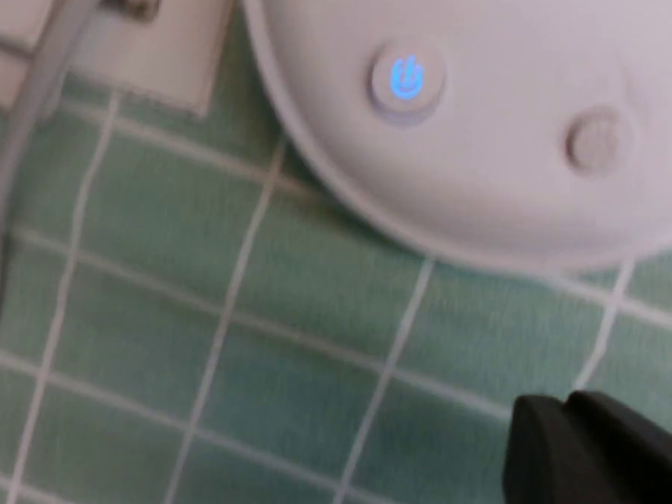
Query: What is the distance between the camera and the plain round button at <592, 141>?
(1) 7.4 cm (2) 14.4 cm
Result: 2
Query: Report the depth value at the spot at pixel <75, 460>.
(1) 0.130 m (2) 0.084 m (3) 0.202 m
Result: 3
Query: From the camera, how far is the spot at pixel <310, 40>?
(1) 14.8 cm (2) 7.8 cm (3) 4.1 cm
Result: 1
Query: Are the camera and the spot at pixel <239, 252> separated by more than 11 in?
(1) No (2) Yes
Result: 1
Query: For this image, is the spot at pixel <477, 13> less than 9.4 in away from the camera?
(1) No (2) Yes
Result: 2
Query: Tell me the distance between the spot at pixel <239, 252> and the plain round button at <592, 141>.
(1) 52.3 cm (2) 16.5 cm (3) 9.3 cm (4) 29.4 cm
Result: 3
